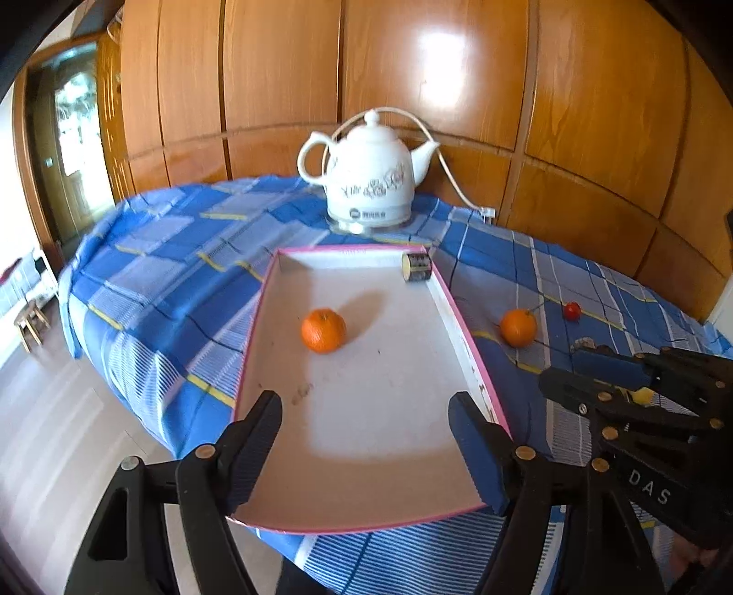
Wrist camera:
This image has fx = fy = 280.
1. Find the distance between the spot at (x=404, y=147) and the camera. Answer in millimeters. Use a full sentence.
The depth of the spot at (x=404, y=147) is 386 millimetres.
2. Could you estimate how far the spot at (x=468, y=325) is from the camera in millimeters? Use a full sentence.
The photo places the spot at (x=468, y=325) at a depth of 265 millimetres.
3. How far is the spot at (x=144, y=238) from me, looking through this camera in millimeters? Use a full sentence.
Looking through the camera, the spot at (x=144, y=238) is about 453 millimetres away.
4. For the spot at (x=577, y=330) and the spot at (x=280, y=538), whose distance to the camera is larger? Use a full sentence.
Of the spot at (x=577, y=330) and the spot at (x=280, y=538), the camera is farther from the spot at (x=577, y=330).
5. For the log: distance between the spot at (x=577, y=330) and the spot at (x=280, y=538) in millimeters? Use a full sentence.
distance from the spot at (x=577, y=330) to the spot at (x=280, y=538) is roughly 396 millimetres
